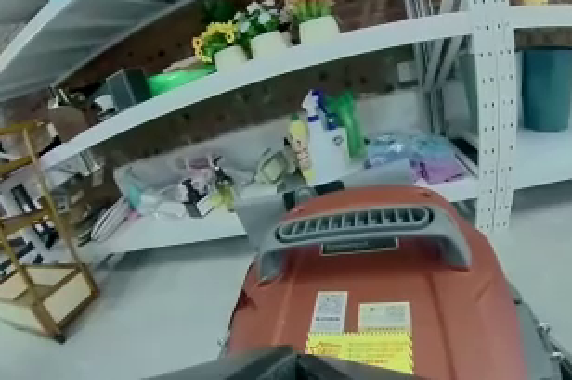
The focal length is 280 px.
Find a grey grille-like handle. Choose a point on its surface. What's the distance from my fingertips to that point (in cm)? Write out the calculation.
Where the fingertips would meet: pixel (282, 348), depth ≈ 10.7 cm
Grey grille-like handle: pixel (359, 225), depth ≈ 17.6 cm
Ahead = object depth − fingertip depth = 17.6 − 10.7 = 6.9 cm
Right of the fingertips ≈ 4.4 cm
Down from the fingertips ≈ -4.7 cm
Total distance = √(ahead² + right² + down²) = √(6.9² + 4.4² + (-4.7)²) = 9.4 cm
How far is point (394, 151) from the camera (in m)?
0.787
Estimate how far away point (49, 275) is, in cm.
107.4
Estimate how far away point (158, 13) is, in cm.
104.1
